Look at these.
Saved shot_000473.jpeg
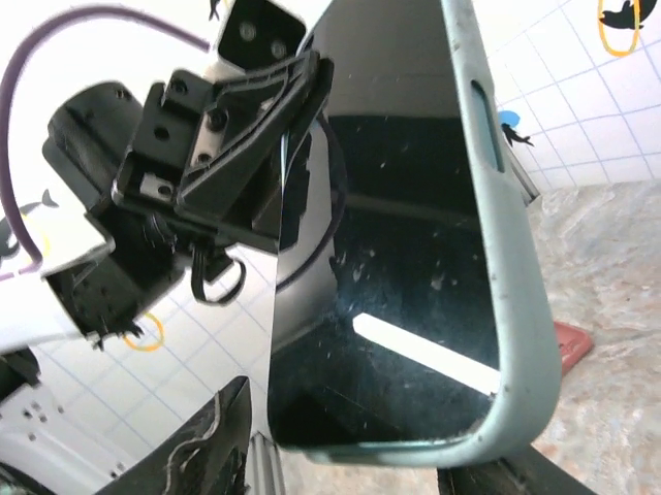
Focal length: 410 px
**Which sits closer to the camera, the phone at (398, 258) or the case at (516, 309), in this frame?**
the case

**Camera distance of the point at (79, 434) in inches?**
approximately 15.9 inches

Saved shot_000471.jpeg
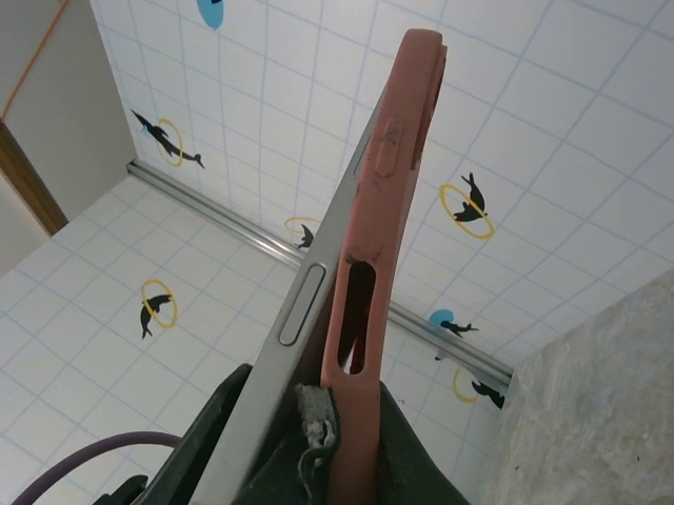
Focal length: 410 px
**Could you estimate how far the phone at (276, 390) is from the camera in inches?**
approximately 3.2 inches

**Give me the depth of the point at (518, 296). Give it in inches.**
approximately 26.5 inches

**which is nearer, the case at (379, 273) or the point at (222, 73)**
the case at (379, 273)

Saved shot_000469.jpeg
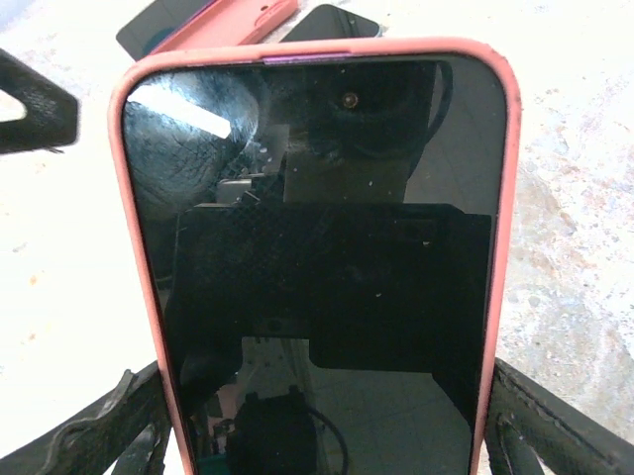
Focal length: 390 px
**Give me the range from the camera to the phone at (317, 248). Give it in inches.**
approximately 2.9 inches

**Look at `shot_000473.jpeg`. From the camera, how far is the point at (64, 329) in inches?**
approximately 11.5 inches

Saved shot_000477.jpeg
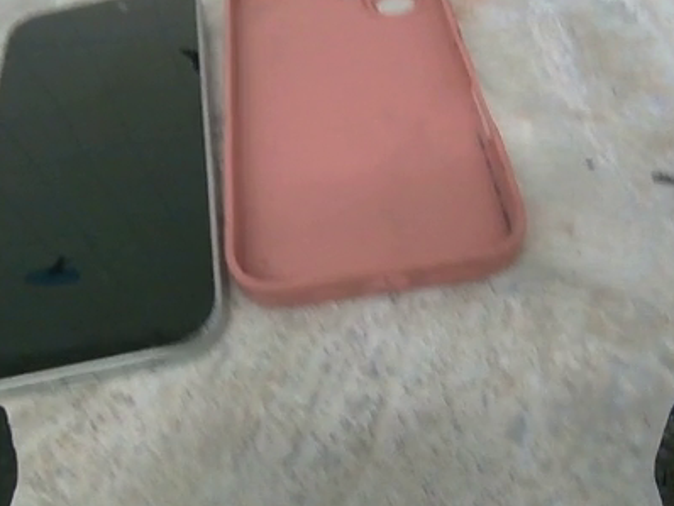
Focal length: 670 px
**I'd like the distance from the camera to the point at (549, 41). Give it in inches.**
approximately 8.2 inches

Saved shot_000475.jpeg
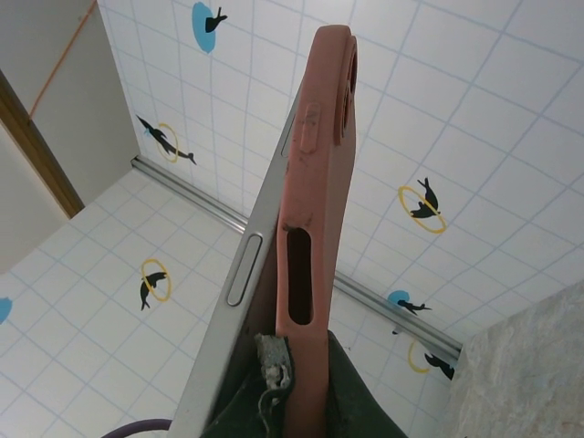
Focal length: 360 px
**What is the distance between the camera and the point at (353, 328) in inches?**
approximately 32.7 inches

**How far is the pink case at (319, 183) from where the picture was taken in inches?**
approximately 3.4 inches

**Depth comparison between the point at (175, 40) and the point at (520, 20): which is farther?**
the point at (175, 40)

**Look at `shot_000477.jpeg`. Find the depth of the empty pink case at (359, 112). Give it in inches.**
approximately 7.9 inches

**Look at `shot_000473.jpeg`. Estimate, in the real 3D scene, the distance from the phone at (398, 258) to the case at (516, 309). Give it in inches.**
approximately 1.0 inches

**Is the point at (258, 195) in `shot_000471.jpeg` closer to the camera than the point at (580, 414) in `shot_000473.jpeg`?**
no

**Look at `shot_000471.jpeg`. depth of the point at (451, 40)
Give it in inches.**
approximately 17.4 inches

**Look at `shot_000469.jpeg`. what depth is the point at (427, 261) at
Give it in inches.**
approximately 2.9 inches

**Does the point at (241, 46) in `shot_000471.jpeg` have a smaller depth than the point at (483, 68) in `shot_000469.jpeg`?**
no

